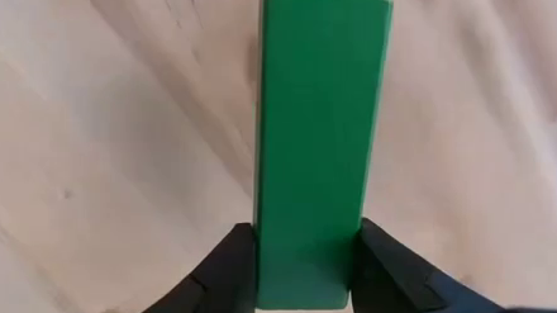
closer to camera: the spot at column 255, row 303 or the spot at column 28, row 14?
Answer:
The spot at column 255, row 303.
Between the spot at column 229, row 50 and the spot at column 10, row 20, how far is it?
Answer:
~6.7 cm.
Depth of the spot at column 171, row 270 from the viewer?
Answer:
~15.2 cm.
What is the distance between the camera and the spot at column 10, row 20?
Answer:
~12.2 cm.
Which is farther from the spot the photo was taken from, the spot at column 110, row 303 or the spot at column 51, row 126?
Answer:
The spot at column 110, row 303.
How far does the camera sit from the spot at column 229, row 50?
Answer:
~12.7 cm.
